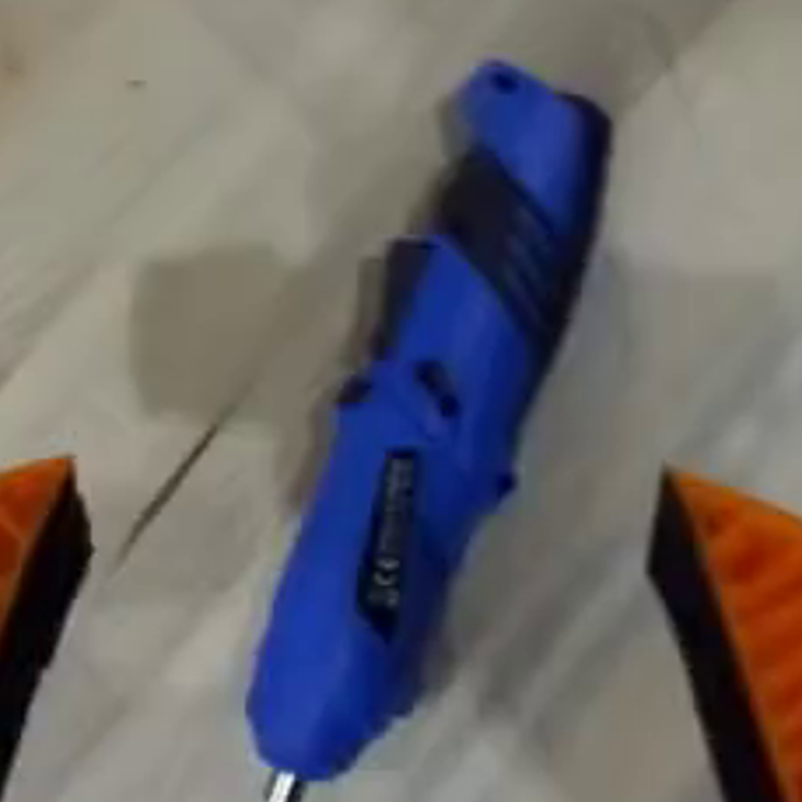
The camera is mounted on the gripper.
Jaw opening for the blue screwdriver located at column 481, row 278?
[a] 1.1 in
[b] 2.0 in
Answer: [b] 2.0 in
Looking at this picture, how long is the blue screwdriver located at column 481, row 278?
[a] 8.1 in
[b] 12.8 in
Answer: [a] 8.1 in
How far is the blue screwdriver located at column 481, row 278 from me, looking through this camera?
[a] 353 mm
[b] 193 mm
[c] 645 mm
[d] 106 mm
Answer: [a] 353 mm
